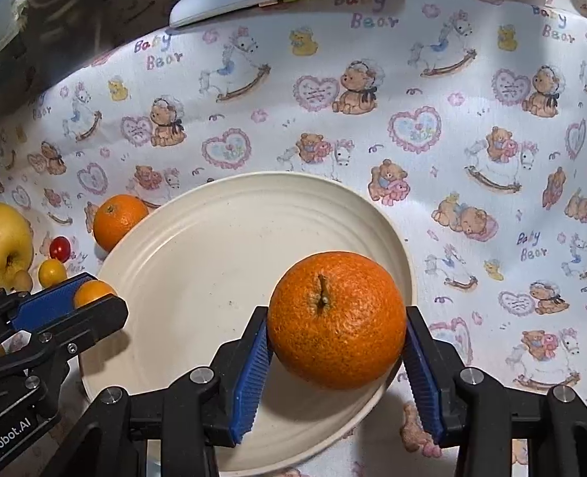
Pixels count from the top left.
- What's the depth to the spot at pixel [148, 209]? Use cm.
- approx. 25.1 cm
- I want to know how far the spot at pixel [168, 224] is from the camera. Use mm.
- approx. 222 mm
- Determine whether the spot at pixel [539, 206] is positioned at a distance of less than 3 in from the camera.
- no
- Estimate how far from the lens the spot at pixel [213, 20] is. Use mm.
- approx. 155 mm
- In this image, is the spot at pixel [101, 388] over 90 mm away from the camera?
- yes
